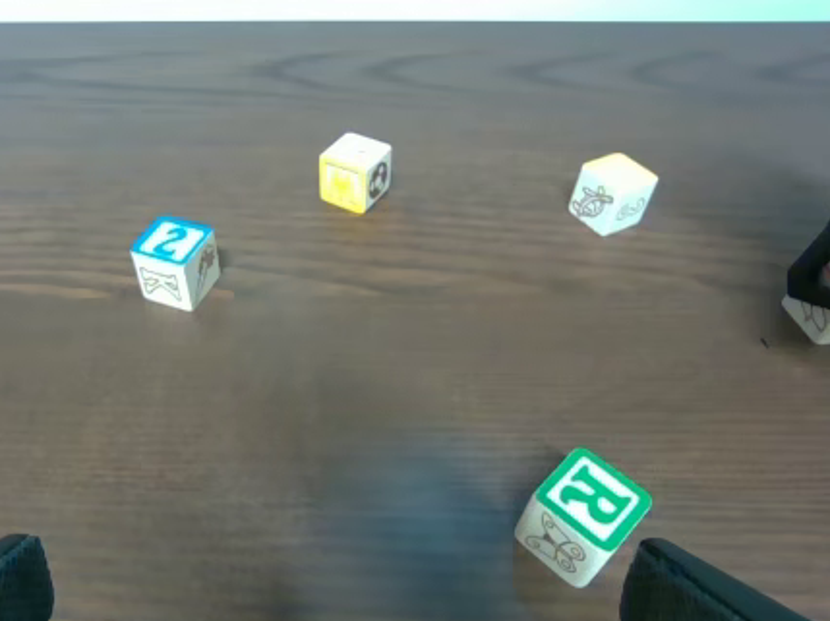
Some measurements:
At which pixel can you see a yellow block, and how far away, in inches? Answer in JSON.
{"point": [351, 178], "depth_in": 13.5}
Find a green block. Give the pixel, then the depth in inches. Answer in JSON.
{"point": [583, 513], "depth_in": 8.0}
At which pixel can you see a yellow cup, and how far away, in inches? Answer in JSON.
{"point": null, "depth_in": null}
